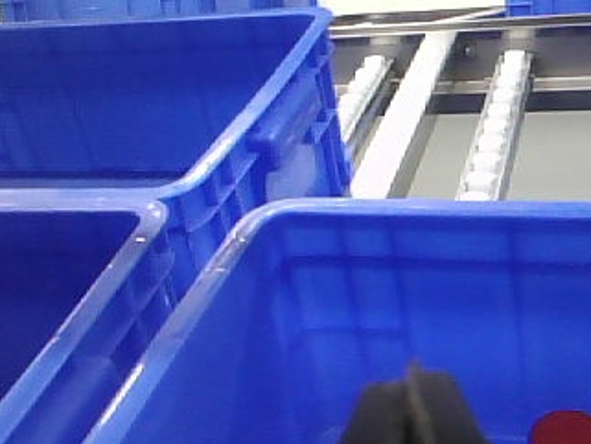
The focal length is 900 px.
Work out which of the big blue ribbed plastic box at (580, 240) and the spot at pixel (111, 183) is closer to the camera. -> I'd say the big blue ribbed plastic box at (580, 240).
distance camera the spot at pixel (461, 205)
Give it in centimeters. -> Somewhere near 45.3 centimeters.
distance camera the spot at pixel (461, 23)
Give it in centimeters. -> Looks like 104.7 centimeters.
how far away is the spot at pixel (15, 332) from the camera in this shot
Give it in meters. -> Somewhere near 0.584 meters.
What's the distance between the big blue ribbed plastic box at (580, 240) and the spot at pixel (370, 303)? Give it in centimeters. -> My estimate is 12.2 centimeters.
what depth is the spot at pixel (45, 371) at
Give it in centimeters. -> Looks like 40.7 centimeters.
